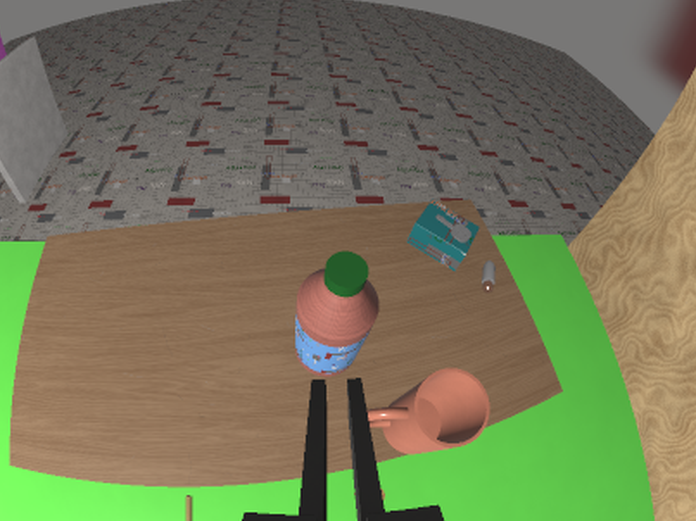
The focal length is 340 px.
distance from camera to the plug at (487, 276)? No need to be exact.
about 43 cm
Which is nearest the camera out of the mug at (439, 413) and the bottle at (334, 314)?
the bottle
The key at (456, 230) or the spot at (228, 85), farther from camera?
the spot at (228, 85)
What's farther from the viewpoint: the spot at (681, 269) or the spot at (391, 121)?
the spot at (391, 121)
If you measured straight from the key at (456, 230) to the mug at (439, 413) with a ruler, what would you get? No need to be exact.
about 23 cm
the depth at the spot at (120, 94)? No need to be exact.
about 162 cm
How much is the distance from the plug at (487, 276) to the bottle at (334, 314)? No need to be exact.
about 27 cm
